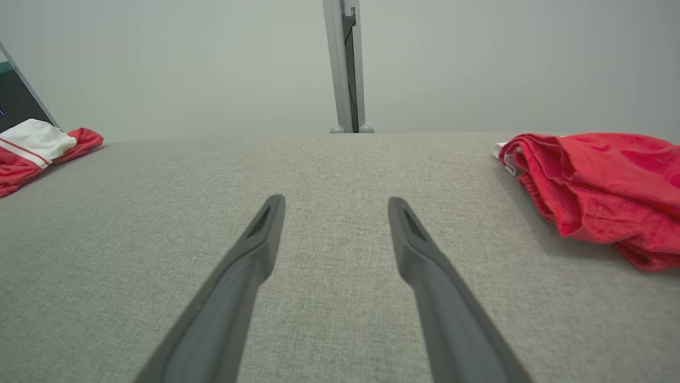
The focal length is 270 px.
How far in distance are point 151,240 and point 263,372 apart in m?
0.166

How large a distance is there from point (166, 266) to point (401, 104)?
22.84 inches

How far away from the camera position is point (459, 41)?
53.2 centimetres

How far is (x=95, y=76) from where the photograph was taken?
0.722 metres

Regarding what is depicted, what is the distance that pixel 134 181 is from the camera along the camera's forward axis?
0.332m

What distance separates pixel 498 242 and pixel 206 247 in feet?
0.757

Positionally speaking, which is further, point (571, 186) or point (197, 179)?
point (197, 179)

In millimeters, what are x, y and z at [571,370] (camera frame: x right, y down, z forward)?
(118, 92, 128)

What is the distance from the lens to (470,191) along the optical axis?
0.796 feet

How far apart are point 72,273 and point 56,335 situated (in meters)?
0.060

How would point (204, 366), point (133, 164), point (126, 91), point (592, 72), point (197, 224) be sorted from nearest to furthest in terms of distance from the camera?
point (204, 366) → point (197, 224) → point (133, 164) → point (592, 72) → point (126, 91)

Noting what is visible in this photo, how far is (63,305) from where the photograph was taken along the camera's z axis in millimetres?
192

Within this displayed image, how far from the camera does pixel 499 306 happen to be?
0.157m

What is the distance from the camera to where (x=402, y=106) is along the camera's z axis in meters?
0.638

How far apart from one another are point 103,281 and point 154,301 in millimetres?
61

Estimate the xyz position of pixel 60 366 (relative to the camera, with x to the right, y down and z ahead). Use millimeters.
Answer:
(-181, 113, 157)

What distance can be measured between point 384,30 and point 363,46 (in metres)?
0.053

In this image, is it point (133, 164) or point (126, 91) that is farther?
point (126, 91)

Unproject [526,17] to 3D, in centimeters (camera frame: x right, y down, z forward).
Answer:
(35.7, -33.2, 48.5)

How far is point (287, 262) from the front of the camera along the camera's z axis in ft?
0.653

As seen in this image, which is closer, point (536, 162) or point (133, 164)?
point (536, 162)

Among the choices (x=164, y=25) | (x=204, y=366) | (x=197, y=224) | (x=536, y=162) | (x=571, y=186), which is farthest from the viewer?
(x=164, y=25)

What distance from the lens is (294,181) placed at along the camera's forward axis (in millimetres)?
286
